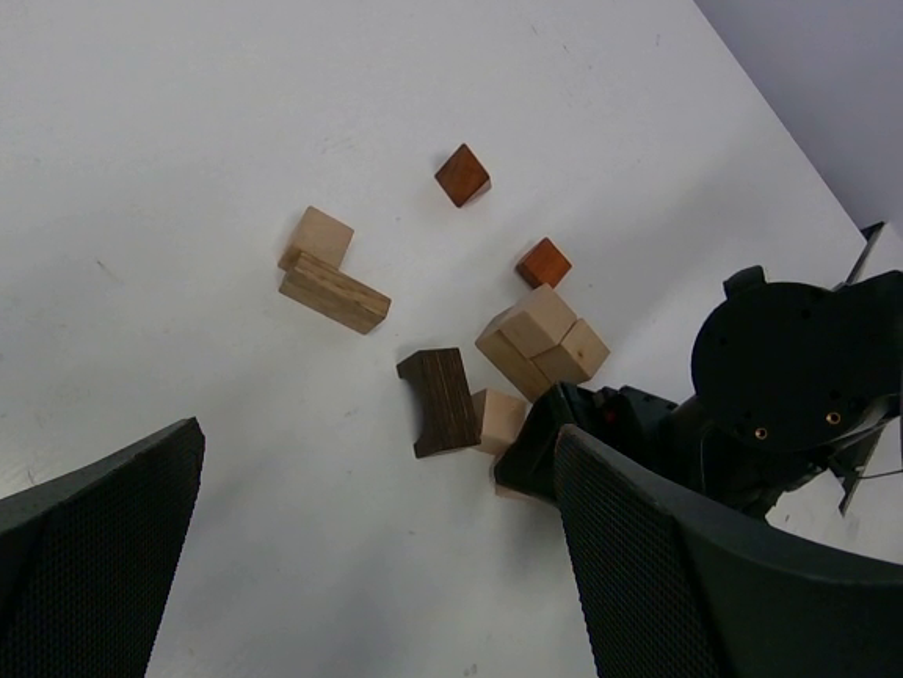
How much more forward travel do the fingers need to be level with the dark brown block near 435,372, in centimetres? About 14.2 cm along the axis.
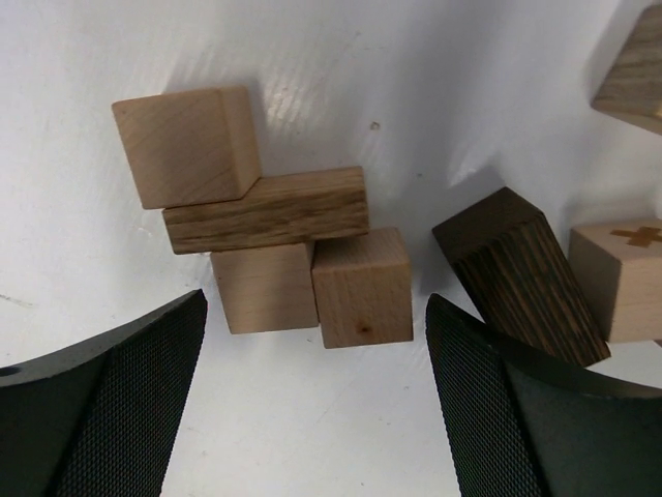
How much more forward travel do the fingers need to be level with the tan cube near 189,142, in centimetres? About 1.0 cm along the axis.
